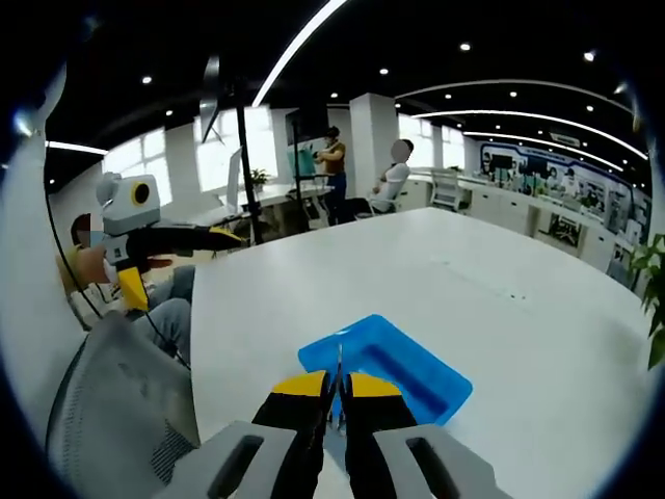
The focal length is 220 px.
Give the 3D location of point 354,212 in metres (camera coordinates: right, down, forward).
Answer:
(0.214, -0.588, 2.408)

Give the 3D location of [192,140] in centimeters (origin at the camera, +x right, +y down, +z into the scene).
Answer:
(-266.8, -232.2, 297.7)

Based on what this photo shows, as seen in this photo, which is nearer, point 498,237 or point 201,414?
point 201,414

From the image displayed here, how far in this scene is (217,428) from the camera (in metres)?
0.179

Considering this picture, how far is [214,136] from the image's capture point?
3.157 m

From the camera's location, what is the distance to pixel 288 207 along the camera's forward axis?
273.3 cm

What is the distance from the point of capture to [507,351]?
24.2 cm

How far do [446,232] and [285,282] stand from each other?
58.9 centimetres

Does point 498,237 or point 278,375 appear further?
point 498,237

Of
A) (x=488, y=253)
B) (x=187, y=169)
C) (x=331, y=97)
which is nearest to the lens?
(x=488, y=253)

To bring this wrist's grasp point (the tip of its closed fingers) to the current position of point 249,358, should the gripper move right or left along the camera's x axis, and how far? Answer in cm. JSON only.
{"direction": "left", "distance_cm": 13.2}

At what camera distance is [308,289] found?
45.5 cm

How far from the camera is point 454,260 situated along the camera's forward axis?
52.5cm

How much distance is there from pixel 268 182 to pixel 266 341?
14.044ft

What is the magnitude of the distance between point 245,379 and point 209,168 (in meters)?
4.296

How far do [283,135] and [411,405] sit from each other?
183.63 inches

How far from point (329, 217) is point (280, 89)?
2.803 metres

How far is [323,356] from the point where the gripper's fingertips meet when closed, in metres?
0.142

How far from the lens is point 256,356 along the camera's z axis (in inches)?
11.59

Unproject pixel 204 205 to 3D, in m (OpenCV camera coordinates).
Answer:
(-2.502, -1.139, 3.543)

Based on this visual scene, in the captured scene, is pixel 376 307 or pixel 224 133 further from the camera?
pixel 224 133

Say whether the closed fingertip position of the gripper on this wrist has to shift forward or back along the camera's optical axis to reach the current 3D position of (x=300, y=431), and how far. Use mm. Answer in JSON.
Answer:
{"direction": "back", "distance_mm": 72}

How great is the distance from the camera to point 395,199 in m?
2.181

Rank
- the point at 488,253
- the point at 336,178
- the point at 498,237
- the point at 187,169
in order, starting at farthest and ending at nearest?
1. the point at 187,169
2. the point at 336,178
3. the point at 498,237
4. the point at 488,253

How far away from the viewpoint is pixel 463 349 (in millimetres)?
269

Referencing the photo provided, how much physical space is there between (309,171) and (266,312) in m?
1.709

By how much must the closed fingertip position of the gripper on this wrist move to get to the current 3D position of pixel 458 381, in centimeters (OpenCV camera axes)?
(12.2, 5.7, 5.2)
